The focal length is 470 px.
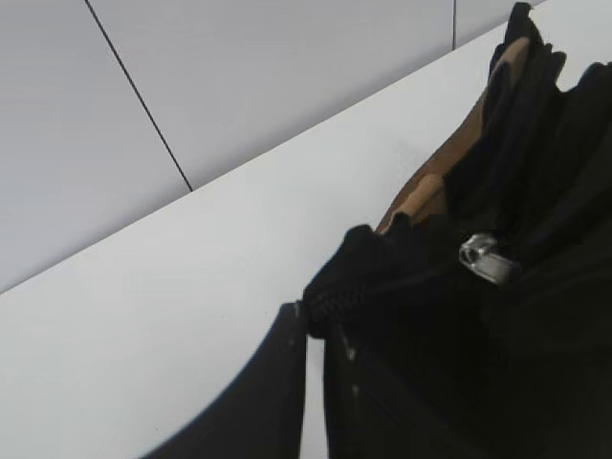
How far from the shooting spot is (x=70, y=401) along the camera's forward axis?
32.5 cm

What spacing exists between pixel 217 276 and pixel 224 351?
6.6cm

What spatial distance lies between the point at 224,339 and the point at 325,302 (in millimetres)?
241

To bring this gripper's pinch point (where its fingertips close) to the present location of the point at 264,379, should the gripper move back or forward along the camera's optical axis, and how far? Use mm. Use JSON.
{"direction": "back", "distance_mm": 37}

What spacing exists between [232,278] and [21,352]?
16.8 centimetres

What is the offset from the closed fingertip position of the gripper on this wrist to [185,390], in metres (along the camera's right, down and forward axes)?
(-0.084, 0.083, 0.192)

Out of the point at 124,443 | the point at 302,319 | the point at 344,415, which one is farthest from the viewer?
the point at 124,443

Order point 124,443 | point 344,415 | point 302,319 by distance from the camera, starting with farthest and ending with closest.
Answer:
point 124,443
point 302,319
point 344,415

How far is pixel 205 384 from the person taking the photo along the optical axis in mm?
313

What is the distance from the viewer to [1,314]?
39.1cm

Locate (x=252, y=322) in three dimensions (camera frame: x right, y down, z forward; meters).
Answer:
(-0.040, 0.077, 0.339)

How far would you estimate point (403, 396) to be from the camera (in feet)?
0.26

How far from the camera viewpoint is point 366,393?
0.257 feet

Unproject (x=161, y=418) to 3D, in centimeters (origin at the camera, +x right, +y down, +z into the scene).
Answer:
(-9.5, 13.0, 30.4)

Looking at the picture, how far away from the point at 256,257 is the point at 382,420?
31.3 centimetres

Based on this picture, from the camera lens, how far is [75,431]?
1.016ft

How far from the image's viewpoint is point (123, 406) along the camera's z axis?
0.31 meters

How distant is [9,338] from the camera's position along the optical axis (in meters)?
0.37

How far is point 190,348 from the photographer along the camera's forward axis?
333mm

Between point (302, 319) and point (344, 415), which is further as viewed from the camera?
point (302, 319)

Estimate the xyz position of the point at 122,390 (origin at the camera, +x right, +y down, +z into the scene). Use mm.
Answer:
(-126, 119, 321)

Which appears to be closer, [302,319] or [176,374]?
[302,319]

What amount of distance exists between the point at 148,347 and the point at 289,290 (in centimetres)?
10.9

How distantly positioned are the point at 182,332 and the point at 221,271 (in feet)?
0.19

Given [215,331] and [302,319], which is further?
[215,331]

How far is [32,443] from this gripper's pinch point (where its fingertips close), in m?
0.29
